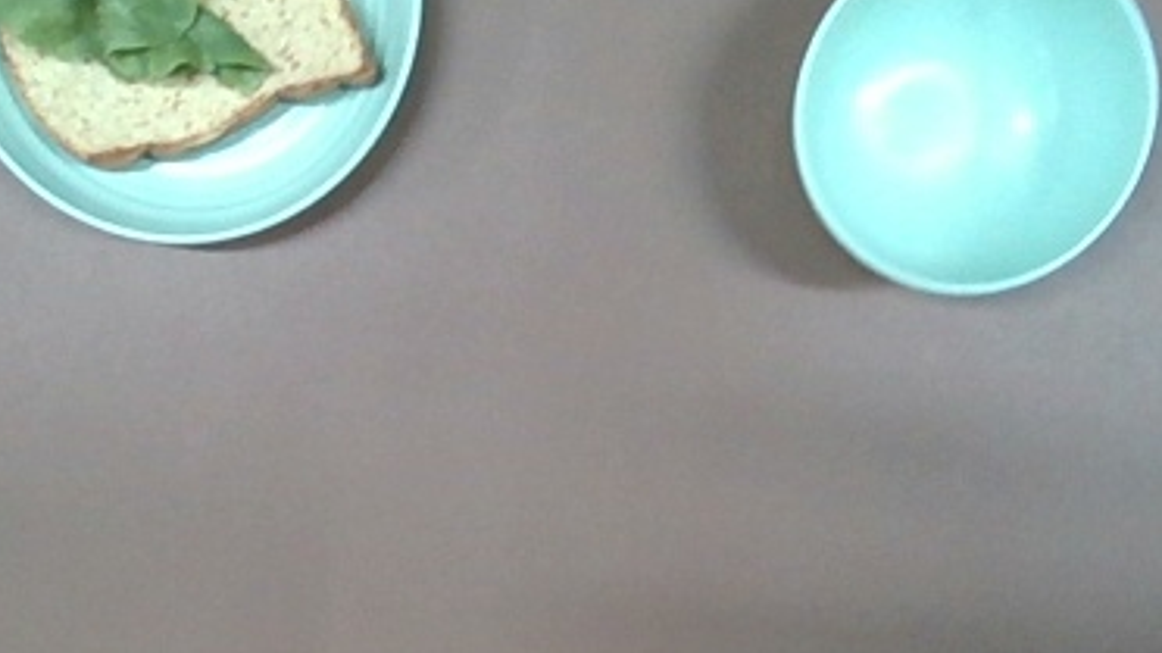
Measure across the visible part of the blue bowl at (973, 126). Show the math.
Physical size ≈ 13.7 cm
Edge pixels: (794, 107), (1157, 107)
Size in the image = 1157 − 794 = 363 px
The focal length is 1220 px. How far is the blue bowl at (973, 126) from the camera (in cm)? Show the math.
Depth = focal length × physical size ÷ size in the image = 1220 × 13.7 ÷ 363 = 46.0 cm
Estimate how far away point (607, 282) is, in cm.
52.4
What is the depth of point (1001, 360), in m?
0.522
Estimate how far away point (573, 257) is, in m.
0.523
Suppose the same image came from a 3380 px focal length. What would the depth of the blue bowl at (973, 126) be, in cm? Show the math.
Depth = focal length × physical size ÷ size in the image = 3380 × 13.7 ÷ 363 = 127.6 cm
